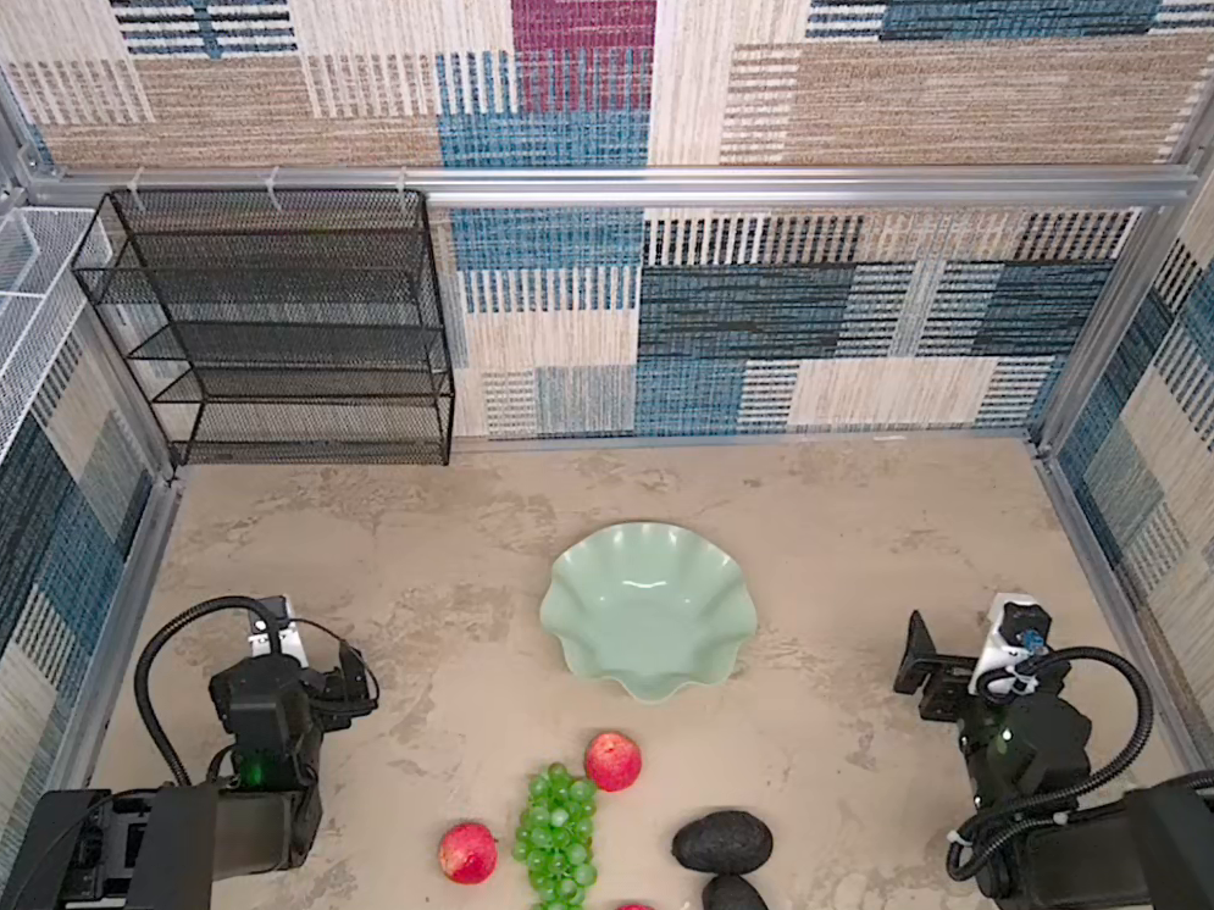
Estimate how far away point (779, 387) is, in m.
1.221
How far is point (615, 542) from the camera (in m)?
1.062
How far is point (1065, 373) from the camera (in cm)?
119.6
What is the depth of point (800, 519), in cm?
116.2
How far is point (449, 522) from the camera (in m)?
1.154
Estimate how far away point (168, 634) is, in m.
0.707
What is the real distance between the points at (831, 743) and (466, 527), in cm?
49.8
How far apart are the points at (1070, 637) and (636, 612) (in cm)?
48.7
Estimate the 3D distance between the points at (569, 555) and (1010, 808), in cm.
51.2
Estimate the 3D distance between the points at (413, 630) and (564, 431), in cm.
37.1
